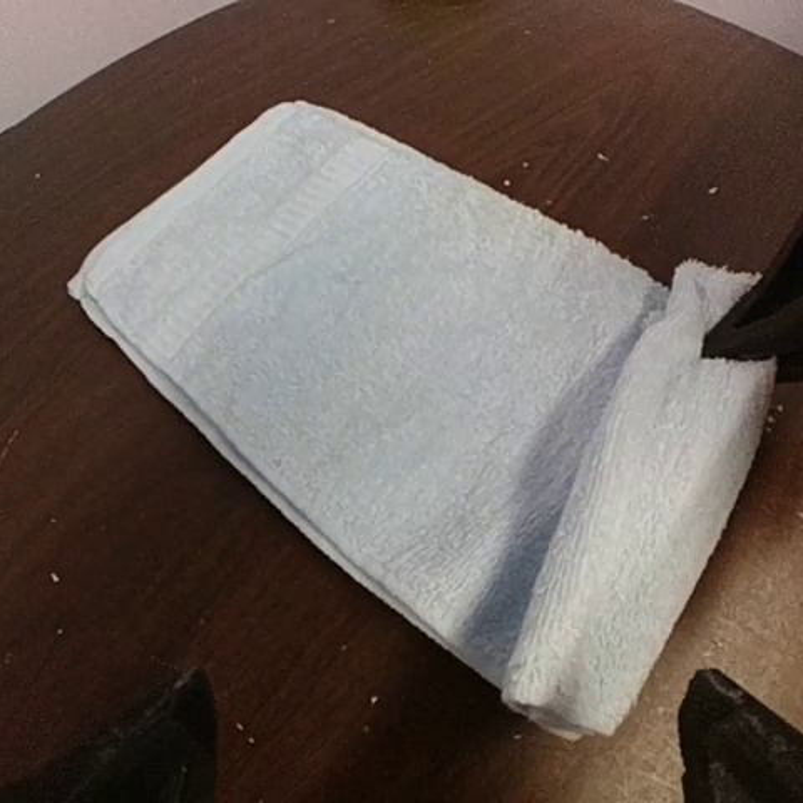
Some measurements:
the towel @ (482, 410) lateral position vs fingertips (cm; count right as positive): 1.2
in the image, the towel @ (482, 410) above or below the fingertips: above
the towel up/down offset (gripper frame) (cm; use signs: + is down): -0.7
